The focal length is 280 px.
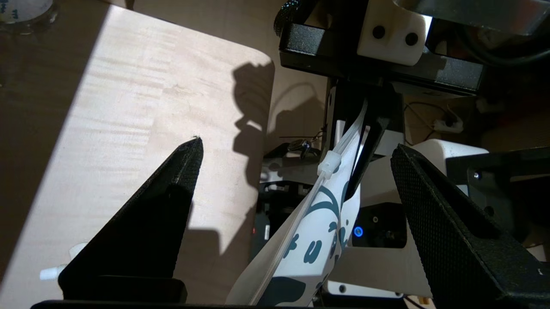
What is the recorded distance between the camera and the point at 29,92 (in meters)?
0.27

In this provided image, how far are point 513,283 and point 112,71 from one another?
345mm

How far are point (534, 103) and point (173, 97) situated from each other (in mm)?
1840

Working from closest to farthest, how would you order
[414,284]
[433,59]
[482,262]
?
[482,262] < [433,59] < [414,284]

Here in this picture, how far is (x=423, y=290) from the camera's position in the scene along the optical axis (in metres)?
0.23

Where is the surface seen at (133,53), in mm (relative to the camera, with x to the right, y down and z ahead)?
(-157, -118, 306)

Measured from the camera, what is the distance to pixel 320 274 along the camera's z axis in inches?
5.96

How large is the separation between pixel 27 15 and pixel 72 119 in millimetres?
100

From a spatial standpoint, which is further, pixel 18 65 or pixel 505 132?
pixel 505 132

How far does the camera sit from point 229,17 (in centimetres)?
127.4

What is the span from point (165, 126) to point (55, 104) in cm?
10.2

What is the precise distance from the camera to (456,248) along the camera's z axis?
0.08m

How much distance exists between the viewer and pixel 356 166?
17.1cm

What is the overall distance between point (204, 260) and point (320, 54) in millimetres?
222

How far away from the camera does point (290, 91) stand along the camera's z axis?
122.3 centimetres

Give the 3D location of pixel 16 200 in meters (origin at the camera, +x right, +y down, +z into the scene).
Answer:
(-0.224, 0.035, 0.240)

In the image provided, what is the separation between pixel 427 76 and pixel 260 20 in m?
1.33

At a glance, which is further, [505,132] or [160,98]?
[505,132]

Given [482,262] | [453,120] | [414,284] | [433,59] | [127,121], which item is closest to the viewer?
[482,262]

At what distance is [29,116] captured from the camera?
260 millimetres

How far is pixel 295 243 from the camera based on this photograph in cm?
13.6

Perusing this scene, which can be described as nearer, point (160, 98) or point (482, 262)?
point (482, 262)

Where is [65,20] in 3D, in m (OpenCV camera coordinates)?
(-0.221, -0.147, 0.291)
